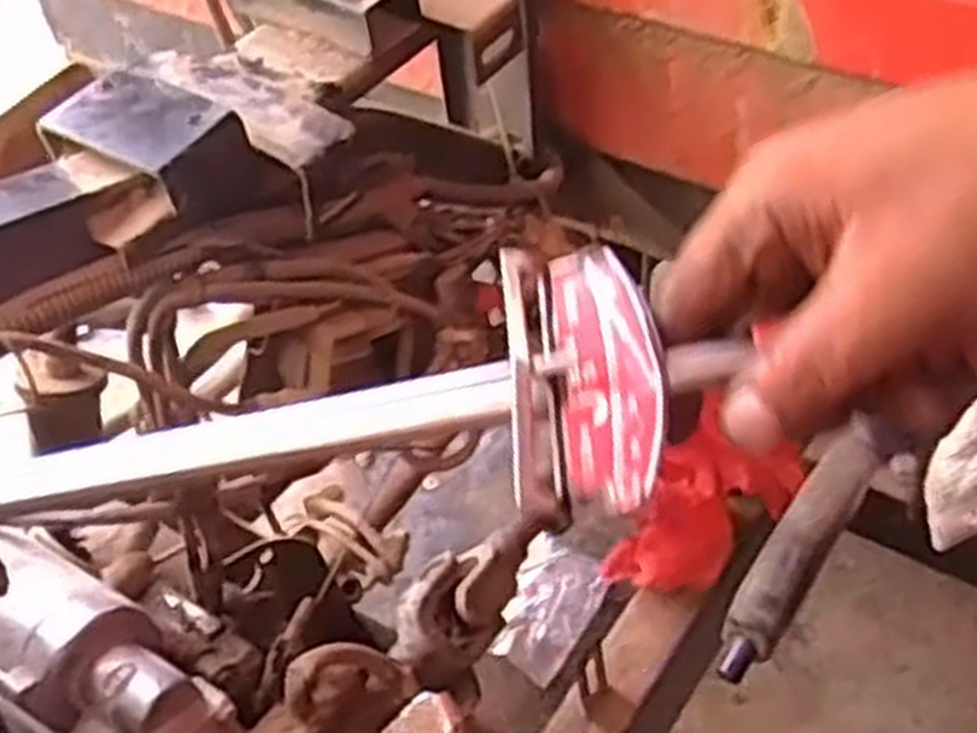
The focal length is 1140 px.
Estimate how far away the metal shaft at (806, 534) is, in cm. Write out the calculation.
Edges: (878, 423), (719, 675)
True size: about 13.6 cm
Apparent size = sqrt((878 - 719)^2 + (675 - 423)^2) = 298 px
Depth = focal length * true size / apparent size = 1140 * 13.6 / 298 = 52.0 cm
